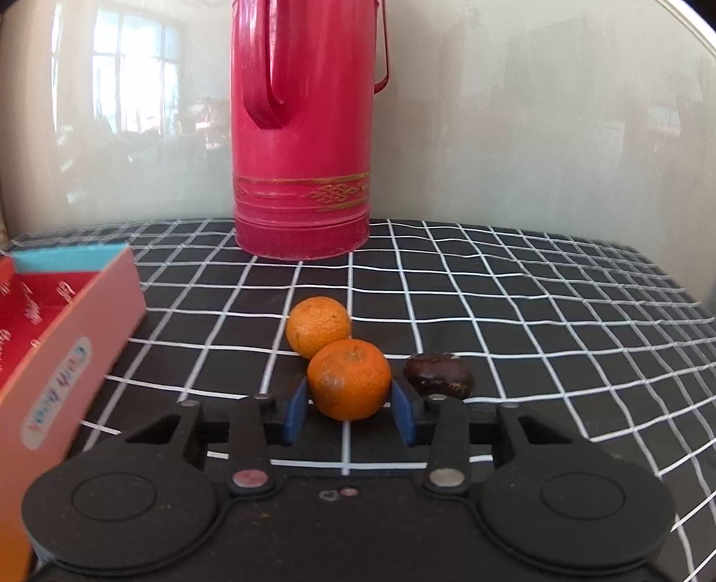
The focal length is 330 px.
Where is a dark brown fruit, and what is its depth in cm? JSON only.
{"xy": [438, 375], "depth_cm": 15.5}
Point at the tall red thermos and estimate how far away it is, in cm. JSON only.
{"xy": [304, 134], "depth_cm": 24.7}
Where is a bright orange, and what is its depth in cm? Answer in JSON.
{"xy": [348, 378], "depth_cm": 12.4}
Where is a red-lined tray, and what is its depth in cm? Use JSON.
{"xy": [75, 353], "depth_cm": 13.3}
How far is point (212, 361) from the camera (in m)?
0.19
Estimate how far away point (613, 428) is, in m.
0.14
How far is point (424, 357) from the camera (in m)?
0.17
